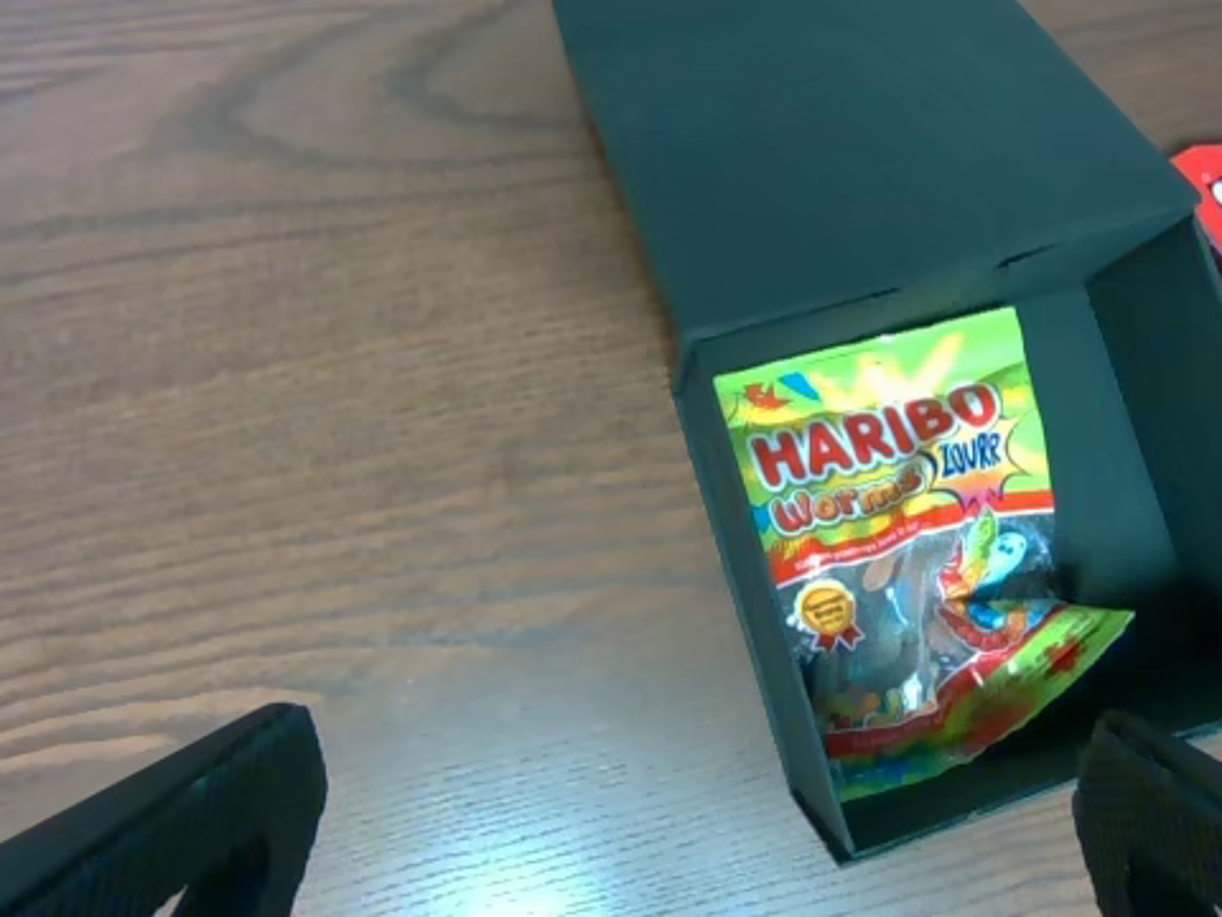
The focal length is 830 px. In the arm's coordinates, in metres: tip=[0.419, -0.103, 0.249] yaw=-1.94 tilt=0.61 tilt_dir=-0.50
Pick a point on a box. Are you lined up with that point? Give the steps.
Box: at (887, 177)
Where the gripper would land if lowered vertically: (634, 625)
Error right in the image ≈ 0.090 m
Error up in the image ≈ 0.171 m
Image right, in the arm's axes = (cos(yaw), sin(yaw)) = (cos(-1.94), sin(-1.94)) = (-0.361, -0.933)
Image up, in the arm's axes = (-sin(yaw), cos(yaw)) = (0.933, -0.361)
Move = error right × image right + error up × image up = 0.090 × (-0.361, -0.933) + 0.171 × (0.933, -0.361) = (0.127, -0.146) m
New position = tip + move = (0.419, -0.103) + (0.127, -0.146) = (0.546, -0.249) m
Distance to move = √(0.127² + (-0.146)²) = 0.194 m
Lined up (within 0.02 m)? 0.194 ≥ 0.02, so no
